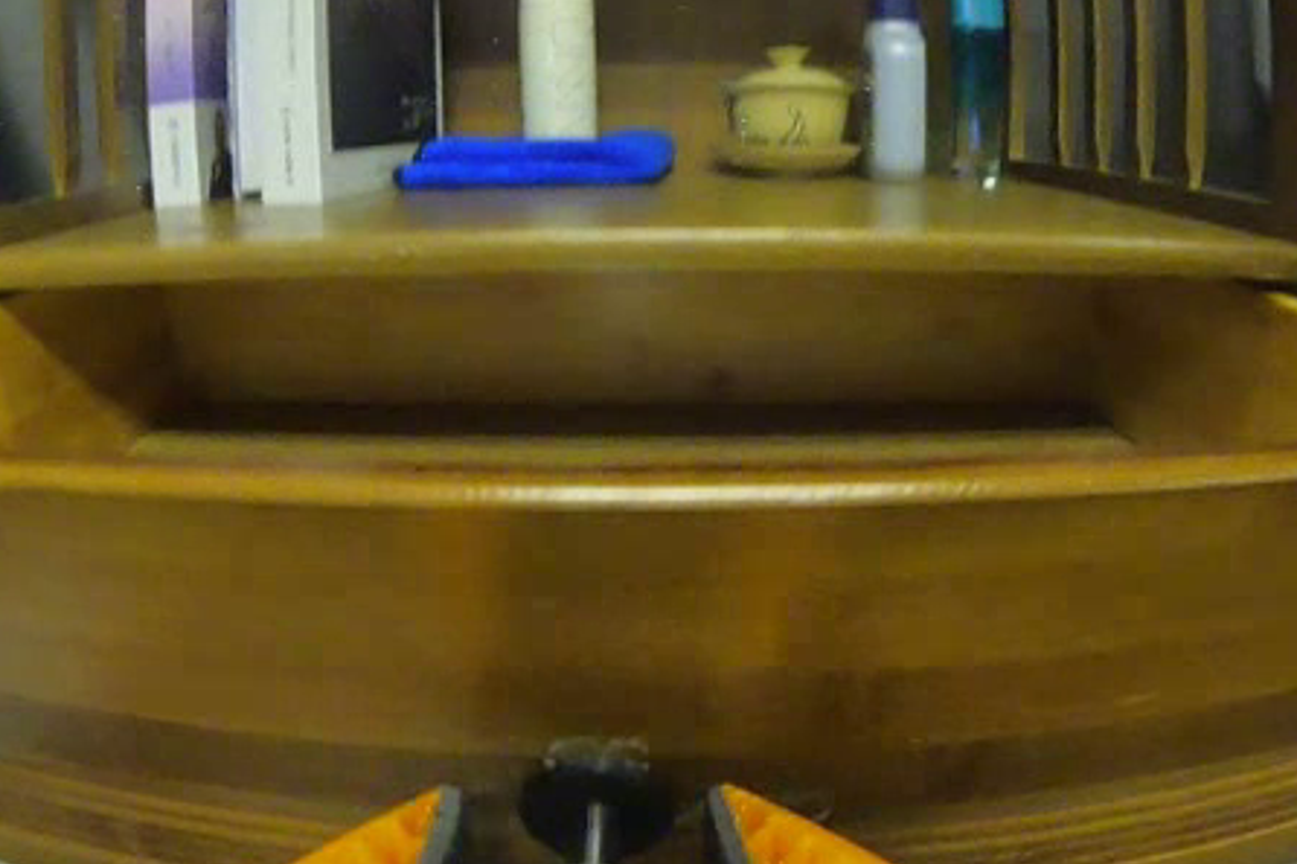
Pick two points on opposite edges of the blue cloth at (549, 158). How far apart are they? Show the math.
Real span ≈ 14.6 cm
Opposite edges: (405, 163), (672, 154)
Apparent span = sqrt((672 - 405)^2 + (163 - 154)^2) = 267 px
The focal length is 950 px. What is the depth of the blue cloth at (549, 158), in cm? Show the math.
Distance from the camera = focal length * real span / apparent span = 950 * 14.6 / 267 = 51.9 cm
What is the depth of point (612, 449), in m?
0.44
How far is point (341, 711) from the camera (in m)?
0.15
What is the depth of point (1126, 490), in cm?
12.5
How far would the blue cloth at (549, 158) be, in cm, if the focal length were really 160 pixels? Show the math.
Distance from the camera = focal length * real span / apparent span = 160 * 14.6 / 267 = 8.7 cm
